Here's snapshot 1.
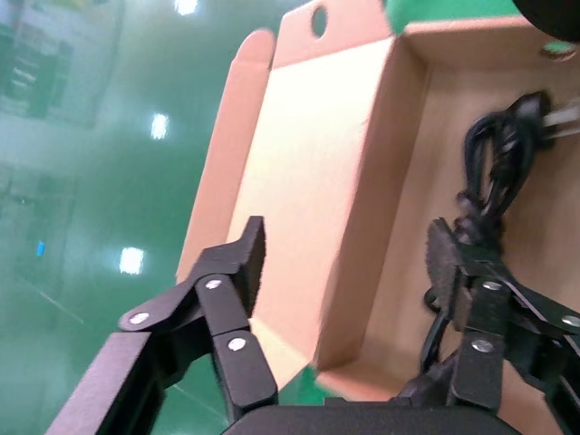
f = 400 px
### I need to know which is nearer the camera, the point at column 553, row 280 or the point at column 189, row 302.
the point at column 189, row 302

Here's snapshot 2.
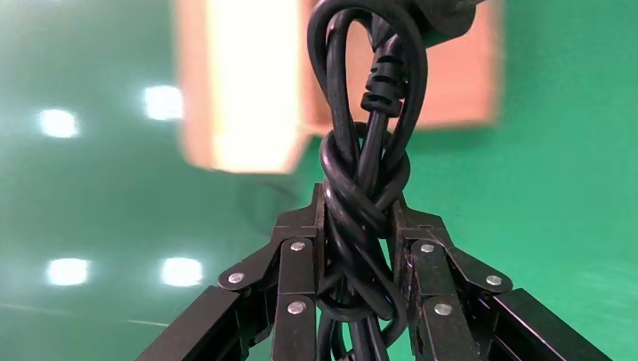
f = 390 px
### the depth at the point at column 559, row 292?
37.0 cm

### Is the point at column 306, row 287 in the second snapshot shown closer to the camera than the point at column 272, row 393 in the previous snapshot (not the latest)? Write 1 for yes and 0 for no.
0

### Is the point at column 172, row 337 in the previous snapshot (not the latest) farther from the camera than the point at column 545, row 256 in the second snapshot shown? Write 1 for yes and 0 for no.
0

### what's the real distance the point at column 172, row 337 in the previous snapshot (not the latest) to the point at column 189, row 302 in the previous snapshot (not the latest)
1.3 cm

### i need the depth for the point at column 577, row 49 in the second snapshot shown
36.2 cm

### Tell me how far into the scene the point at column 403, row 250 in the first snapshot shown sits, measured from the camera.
25.4 cm

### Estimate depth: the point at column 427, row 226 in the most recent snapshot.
13.2 cm

